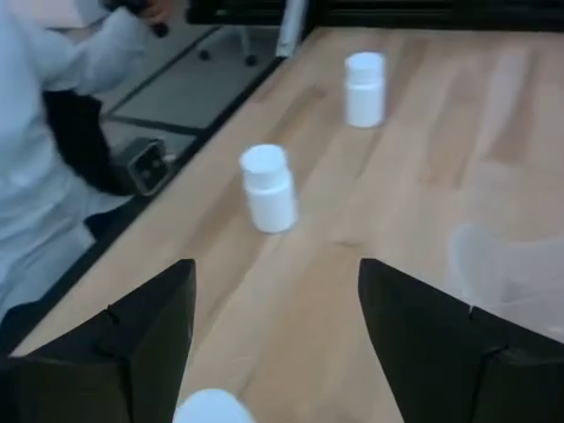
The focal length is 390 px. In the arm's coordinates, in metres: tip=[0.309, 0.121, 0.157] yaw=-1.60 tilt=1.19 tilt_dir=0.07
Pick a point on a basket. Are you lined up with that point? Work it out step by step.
Basket: pixel (557, 285)
Going straight down, the gripper lands: below the picture
Error right in the picture: about 0.167 m
Error up in the picture: about 0.096 m
Picture right, in the arm's axes = (cos(yaw), sin(yaw)) = (cos(-1.60), sin(-1.60)) = (-0.029, -1.000)
Picture up, in the arm's axes = (-sin(yaw), cos(yaw)) = (1.000, -0.029)
Move = error right * picture right + error up * picture up = 0.167 * (-0.029, -1.000) + 0.096 * (1.000, -0.029) = (0.091, -0.170) m
Target = tip + move = (0.309, 0.121) + (0.091, -0.170) = (0.400, -0.049) m
Length of the move = sqrt(0.091^2 + (-0.170)^2) = 0.193 m
Lined up (within 0.02 m)? 0.193 >= 0.02, so no
